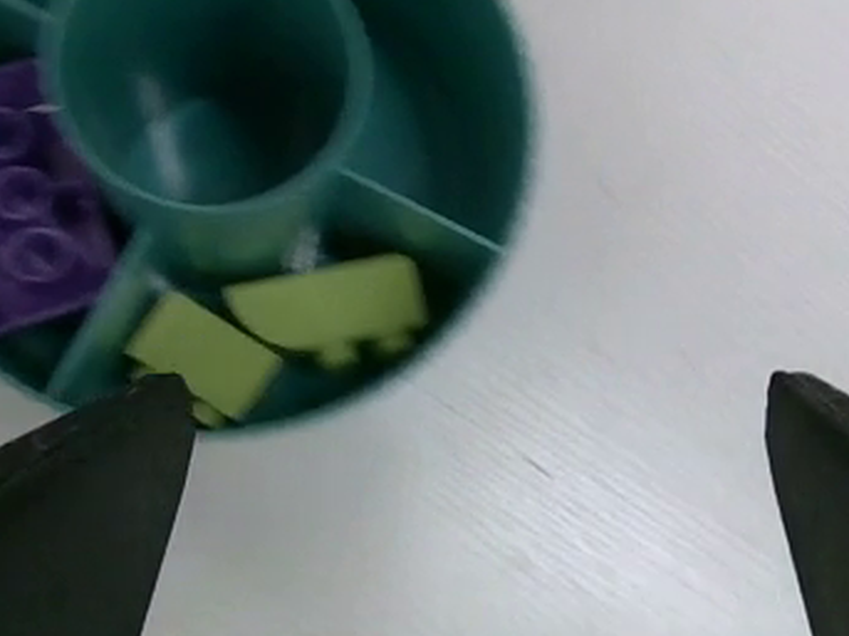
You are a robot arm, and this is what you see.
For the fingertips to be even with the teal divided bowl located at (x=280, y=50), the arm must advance 11.7 cm.
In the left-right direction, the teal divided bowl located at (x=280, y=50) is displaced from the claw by 5.1 cm left.
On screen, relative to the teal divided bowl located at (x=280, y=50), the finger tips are lower.
